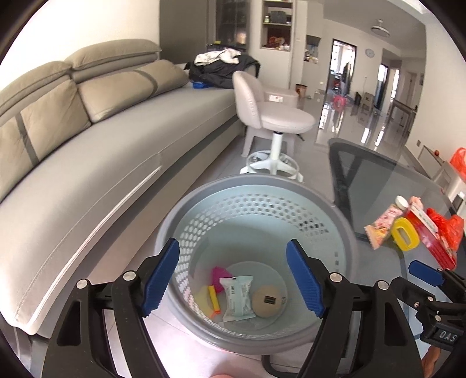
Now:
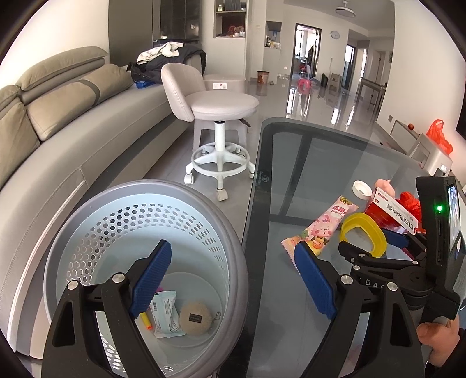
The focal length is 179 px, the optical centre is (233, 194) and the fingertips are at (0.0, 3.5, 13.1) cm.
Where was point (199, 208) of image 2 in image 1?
[316, 201]
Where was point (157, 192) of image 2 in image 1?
[272, 184]
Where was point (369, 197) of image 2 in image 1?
[406, 208]
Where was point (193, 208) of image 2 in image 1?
[309, 200]
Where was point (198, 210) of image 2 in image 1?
[314, 202]
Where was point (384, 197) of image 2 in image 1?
[417, 209]
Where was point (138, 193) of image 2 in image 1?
[253, 184]
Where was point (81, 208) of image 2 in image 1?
[197, 192]
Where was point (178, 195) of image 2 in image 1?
[295, 189]
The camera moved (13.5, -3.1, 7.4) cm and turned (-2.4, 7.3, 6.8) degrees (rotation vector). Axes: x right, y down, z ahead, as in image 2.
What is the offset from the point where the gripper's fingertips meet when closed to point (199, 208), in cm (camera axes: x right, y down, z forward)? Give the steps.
In image 1: (316, 201)
Lens distortion: too large to triangulate
Depth by eye: about 20.0 cm
Right of the camera = (x - centre x) * depth / focal length = (199 - 233) * 20.0 / 179 = -3.8 cm
Down from the camera = (y - centre y) * depth / focal length = (208 - 194) * 20.0 / 179 = 1.6 cm
Offset = (right, down, depth) - fingertips = (-3.8, 1.6, 20.0) - (0.0, 3.5, 13.1) = (-3.8, -1.9, 6.9) cm
Would closing now pinch that exact spot? no
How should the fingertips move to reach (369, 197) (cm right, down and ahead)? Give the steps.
In image 1: (406, 208)
Lens distortion: too large to triangulate
Depth by eye: about 24.6 cm
Right of the camera: about 23.8 cm
Down from the camera: about 0.5 cm
Offset = (right, down, depth) - fingertips = (23.8, 0.5, 24.6) - (0.0, 3.5, 13.1) = (23.8, -3.0, 11.5) cm
Would closing now pinch that exact spot? no
